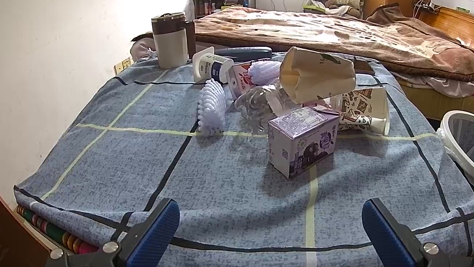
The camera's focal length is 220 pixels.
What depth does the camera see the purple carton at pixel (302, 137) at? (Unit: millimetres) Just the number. 198
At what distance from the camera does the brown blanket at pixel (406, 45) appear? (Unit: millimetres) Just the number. 1162
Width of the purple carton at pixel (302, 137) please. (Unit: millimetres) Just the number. 80
